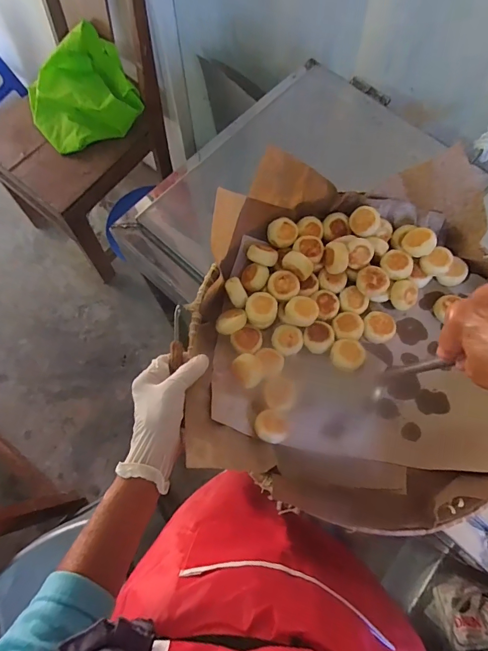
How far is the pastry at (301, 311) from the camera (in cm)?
49.4
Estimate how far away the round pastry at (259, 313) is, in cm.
49.9
